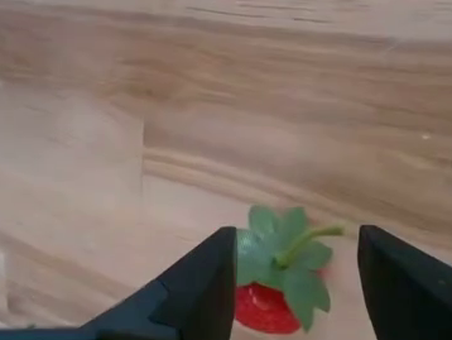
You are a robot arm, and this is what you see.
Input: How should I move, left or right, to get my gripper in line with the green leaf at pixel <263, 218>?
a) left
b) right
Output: a
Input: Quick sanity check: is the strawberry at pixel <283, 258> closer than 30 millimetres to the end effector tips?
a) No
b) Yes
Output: b
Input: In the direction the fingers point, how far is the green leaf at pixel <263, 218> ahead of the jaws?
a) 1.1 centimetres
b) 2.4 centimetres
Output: b
